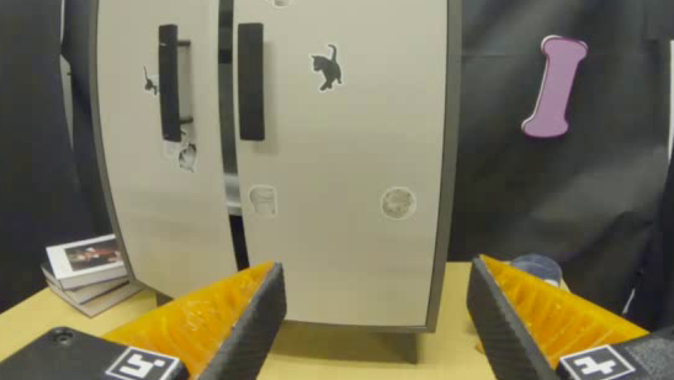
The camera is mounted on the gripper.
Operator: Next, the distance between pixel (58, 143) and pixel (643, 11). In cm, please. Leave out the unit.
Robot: 198.7
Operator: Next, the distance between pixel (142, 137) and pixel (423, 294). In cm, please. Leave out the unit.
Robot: 45.6
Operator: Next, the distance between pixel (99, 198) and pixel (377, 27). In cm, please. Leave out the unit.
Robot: 142.2
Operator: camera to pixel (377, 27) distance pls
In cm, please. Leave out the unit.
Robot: 38.8
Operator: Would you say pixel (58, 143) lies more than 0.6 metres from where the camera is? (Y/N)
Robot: Y
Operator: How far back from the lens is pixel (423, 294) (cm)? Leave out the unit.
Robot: 53.4
